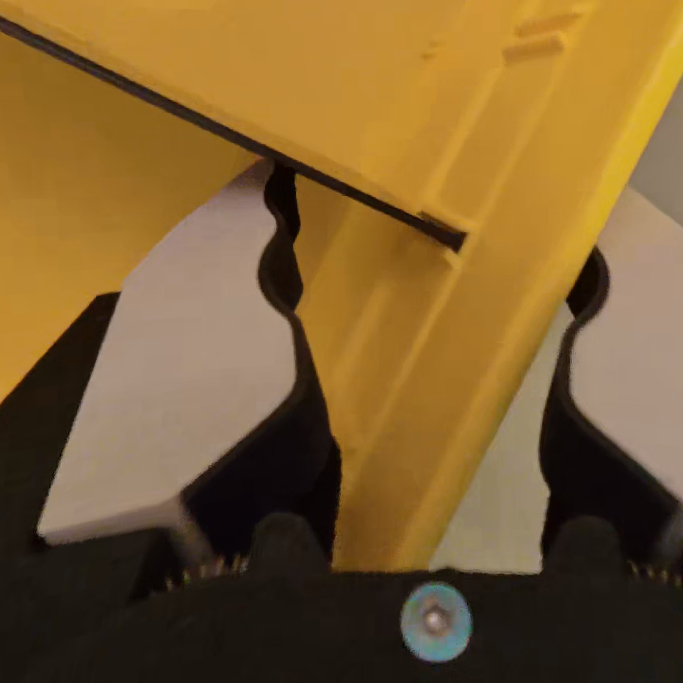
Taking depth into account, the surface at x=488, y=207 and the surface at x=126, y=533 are 8 centimeters apart.
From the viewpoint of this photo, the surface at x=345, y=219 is 17 centimeters away.
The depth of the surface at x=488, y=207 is 11 centimeters.
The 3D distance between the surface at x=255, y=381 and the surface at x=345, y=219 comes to 10 centimeters.
